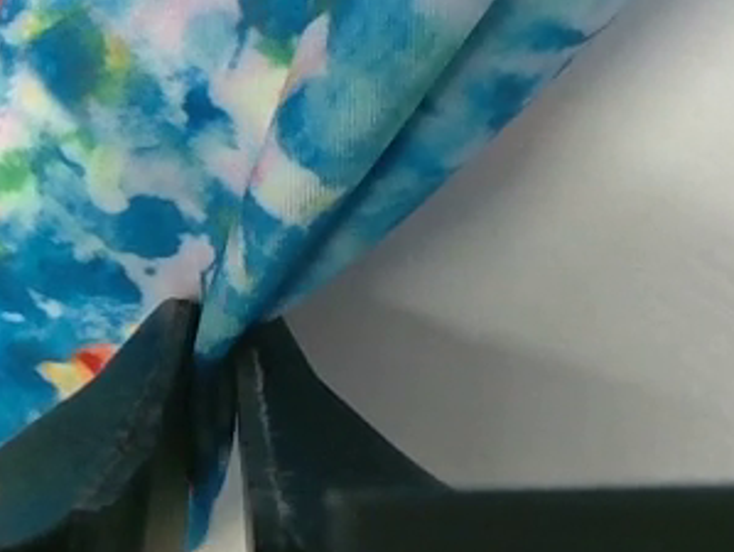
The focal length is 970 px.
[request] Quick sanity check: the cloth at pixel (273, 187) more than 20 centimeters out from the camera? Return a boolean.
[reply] false
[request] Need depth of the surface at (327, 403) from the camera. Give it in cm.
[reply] about 10.0 centimeters
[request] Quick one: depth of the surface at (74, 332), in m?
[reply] about 0.154 meters
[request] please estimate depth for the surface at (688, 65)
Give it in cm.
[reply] about 11.2 centimeters
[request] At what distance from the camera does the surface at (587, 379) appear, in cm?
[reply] about 13.2 centimeters
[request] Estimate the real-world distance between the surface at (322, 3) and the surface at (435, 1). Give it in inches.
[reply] about 0.6 inches
